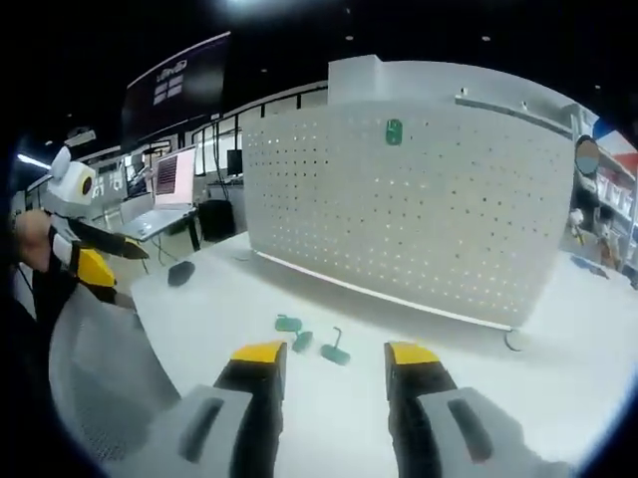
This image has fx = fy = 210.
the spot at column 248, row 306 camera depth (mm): 379
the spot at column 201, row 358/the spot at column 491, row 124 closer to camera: spot at column 491, row 124
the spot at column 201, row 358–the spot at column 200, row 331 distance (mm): 64
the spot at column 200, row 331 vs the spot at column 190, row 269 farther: spot at column 190, row 269
